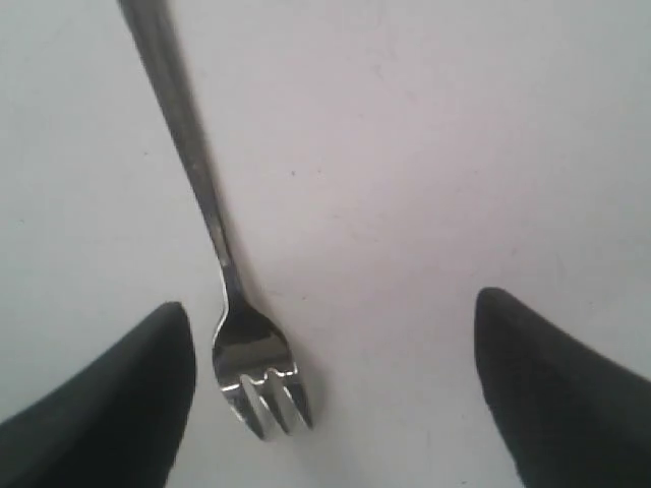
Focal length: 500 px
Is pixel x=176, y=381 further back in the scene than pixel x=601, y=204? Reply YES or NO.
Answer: NO
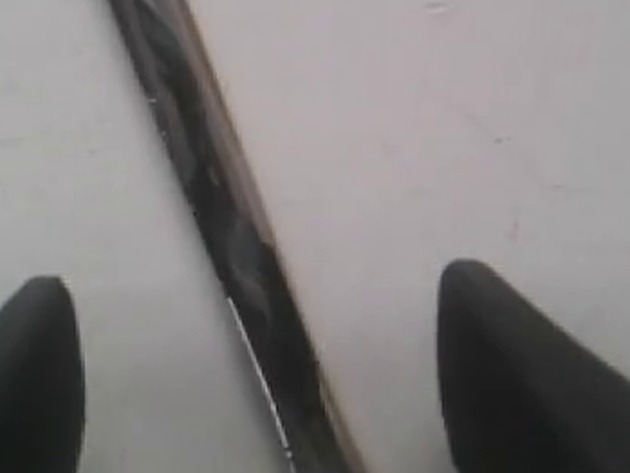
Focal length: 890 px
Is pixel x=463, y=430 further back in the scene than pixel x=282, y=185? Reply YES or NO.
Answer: NO
